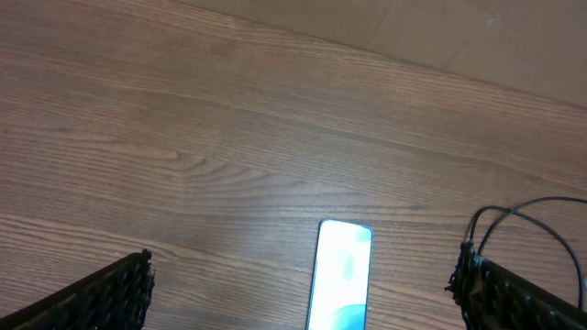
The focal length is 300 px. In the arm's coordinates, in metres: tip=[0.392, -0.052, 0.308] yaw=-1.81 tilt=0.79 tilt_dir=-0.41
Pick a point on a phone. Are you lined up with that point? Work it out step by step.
Phone: pixel (337, 313)
Where the gripper would land, going straight down: (250, 265)
Error right in the picture ≈ 0.114 m
Error up in the picture ≈ -0.058 m
Picture right, in the arm's axes = (cos(yaw), sin(yaw)) = (cos(-1.81), sin(-1.81)) = (-0.237, -0.972)
Picture up, in the arm's axes = (-sin(yaw), cos(yaw)) = (0.972, -0.237)
Move = error right × picture right + error up × picture up = 0.114 × (-0.237, -0.972) + (-0.058) × (0.972, -0.237) = (-0.083, -0.097) m
Target = tip + move = (0.392, -0.052) + (-0.083, -0.097) = (0.309, -0.149) m
Distance to move = √((-0.083)² + (-0.097)²) = 0.128 m
Lined up (within 0.02 m)? 0.128 ≥ 0.02, so no
